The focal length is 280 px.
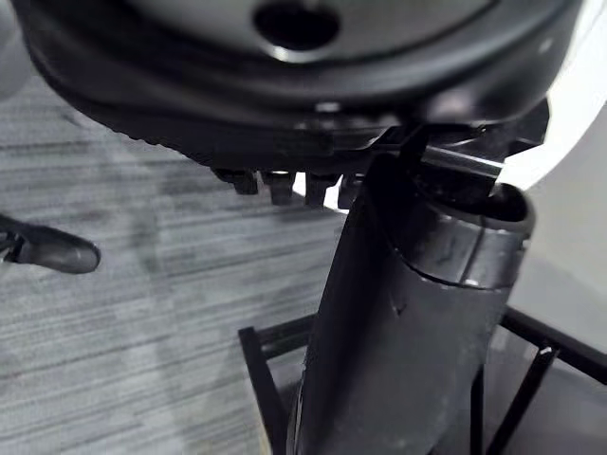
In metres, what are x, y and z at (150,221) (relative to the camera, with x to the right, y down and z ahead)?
(-0.334, -0.044, 0.575)

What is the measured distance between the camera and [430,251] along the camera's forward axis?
4.8 centimetres

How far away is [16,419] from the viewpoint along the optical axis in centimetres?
59.2

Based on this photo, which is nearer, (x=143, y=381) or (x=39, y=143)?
(x=39, y=143)

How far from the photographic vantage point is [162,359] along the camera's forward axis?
0.675 metres

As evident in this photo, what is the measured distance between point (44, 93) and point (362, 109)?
659 millimetres

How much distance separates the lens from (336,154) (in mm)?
81

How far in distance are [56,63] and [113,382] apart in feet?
2.658

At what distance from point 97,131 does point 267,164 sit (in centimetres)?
58.2

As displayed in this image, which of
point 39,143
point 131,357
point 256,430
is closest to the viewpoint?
point 39,143

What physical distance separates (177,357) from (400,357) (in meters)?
0.768

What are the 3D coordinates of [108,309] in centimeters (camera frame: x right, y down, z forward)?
(-43.3, 13.9, 59.6)

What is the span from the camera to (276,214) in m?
0.668

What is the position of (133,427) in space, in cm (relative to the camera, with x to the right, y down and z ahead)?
(-45.2, 45.9, 70.3)

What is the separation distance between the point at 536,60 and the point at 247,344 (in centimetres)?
72.2

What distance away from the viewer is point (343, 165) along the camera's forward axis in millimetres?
87

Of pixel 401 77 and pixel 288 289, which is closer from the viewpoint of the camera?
pixel 401 77

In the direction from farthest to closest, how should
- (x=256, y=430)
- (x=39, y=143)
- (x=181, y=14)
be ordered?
(x=256, y=430), (x=39, y=143), (x=181, y=14)

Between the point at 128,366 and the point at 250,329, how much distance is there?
0.279m

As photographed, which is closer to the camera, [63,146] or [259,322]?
[63,146]

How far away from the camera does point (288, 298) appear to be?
75.3 cm

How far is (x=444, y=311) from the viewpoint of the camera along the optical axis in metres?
0.050

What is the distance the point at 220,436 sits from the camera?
0.818 m
